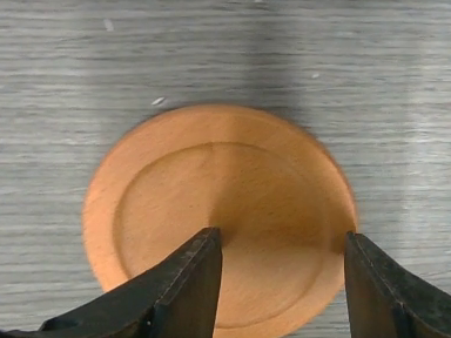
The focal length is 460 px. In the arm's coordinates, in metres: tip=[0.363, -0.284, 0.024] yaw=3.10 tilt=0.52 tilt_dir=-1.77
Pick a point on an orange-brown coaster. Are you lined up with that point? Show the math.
Orange-brown coaster: at (239, 170)
Where the gripper would land: (280, 234)
Gap right in the image ≈ -0.013 m
Gap up in the image ≈ 0.022 m
Image right, in the arm's axes = (cos(yaw), sin(yaw)) = (cos(3.10), sin(3.10)) = (-0.999, 0.042)
Image up, in the arm's axes = (-sin(yaw), cos(yaw)) = (-0.042, -0.999)
Move = gap right × image right + gap up × image up = -0.013 × (-0.999, 0.042) + 0.022 × (-0.042, -0.999) = (0.012, -0.023) m
New position = tip + move = (0.363, -0.284) + (0.012, -0.023) = (0.375, -0.307) m
Distance to move = √(0.012² + (-0.023)²) = 0.026 m
Lined up (within 0.02 m)? 0.026 ≥ 0.02, so no
